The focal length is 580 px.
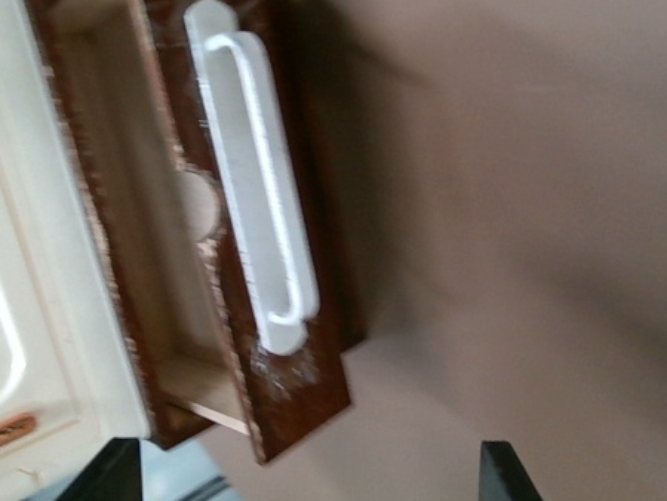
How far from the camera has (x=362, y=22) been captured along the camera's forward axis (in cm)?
44.1

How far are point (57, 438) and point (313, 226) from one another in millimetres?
249

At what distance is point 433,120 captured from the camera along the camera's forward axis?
0.420 metres

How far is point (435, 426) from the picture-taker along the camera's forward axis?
0.527 m

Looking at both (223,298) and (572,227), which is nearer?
(223,298)

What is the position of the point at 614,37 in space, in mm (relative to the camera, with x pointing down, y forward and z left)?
(-117, 308, -155)

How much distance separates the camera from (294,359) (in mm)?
373

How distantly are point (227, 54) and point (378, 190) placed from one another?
209 millimetres

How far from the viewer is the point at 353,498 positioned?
26.75 inches

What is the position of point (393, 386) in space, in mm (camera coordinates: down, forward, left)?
(130, 555, -58)

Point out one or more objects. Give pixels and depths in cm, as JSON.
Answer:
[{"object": "white handle", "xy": [260, 191], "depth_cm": 32.6}]

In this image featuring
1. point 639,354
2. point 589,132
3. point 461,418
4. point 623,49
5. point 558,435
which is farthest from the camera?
point 461,418

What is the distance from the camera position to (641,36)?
0.977 feet

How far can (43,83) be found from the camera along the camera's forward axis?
0.371 meters

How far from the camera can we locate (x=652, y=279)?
1.099 feet

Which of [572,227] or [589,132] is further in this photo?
[572,227]

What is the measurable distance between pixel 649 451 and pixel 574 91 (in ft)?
0.782

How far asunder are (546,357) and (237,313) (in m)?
0.225
